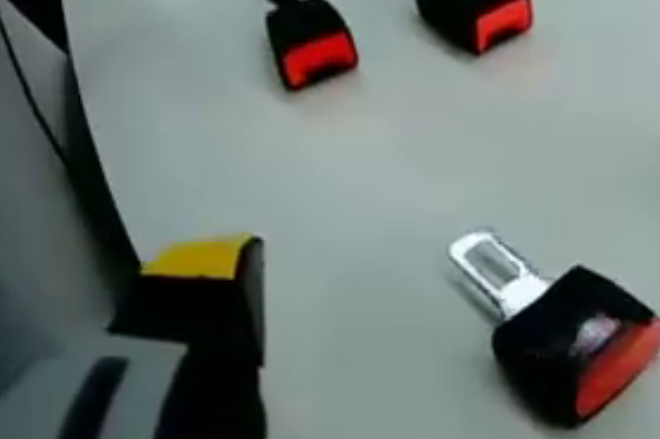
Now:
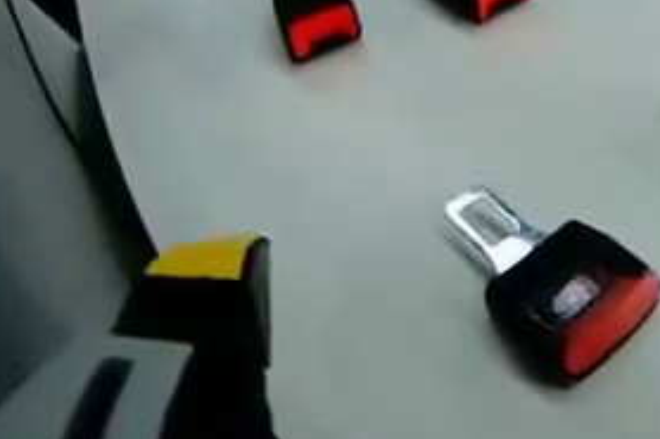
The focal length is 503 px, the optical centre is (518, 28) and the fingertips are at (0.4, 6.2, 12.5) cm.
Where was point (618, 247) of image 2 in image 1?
[623, 293]
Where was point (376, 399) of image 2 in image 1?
out of view
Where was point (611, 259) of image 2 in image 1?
[616, 305]
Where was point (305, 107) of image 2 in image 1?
[299, 137]
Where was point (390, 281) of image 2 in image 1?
[393, 322]
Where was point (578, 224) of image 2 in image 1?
[583, 269]
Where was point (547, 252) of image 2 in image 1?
[553, 298]
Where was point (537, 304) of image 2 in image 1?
[545, 347]
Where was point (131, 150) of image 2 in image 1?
[120, 168]
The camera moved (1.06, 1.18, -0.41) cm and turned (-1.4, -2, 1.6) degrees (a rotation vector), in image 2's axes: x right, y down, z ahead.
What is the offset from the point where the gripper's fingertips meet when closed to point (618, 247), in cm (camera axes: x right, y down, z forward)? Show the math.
In image 1: (623, 293)
Lens distortion: too large to triangulate
Estimated depth ≈ 16.0 cm
Right of the camera ≈ 3.5 cm
Down from the camera ≈ 7.6 cm
From the fingertips = (right, down, depth) − fingertips = (3.5, 7.6, 16.0) − (0.4, 6.2, 12.5) = (3.1, 1.4, 3.5) cm
Between the fingers? no
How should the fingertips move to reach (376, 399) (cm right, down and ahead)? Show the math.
In image 1: out of view, so can't triangulate
Estimated depth ≈ 13.5 cm
Right of the camera ≈ -5.0 cm
Down from the camera ≈ 13.0 cm
From the fingertips = (right, down, depth) − fingertips = (-5.0, 13.0, 13.5) − (0.4, 6.2, 12.5) = (-5.4, 6.8, 1.0) cm
Between the fingers? no
